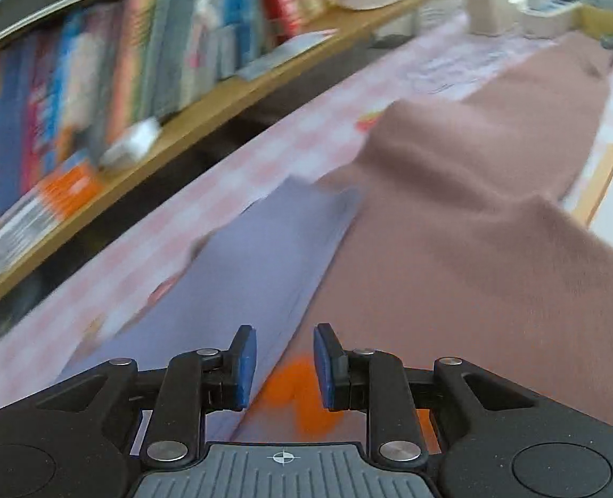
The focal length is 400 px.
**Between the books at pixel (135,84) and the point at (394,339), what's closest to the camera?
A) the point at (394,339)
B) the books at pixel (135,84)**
A

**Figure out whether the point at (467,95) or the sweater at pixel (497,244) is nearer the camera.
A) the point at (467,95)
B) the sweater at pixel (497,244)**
B

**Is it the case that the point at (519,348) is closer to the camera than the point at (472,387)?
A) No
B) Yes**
A

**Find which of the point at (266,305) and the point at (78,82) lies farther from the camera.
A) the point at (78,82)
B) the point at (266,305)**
A

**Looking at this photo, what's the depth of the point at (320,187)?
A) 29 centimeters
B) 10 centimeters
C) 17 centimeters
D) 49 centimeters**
A

